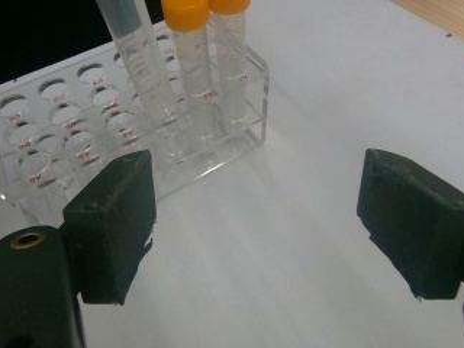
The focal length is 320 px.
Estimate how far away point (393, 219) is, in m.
0.084
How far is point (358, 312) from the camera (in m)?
0.175
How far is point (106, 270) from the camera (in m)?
0.070
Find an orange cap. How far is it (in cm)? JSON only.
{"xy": [181, 19], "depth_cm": 13.7}
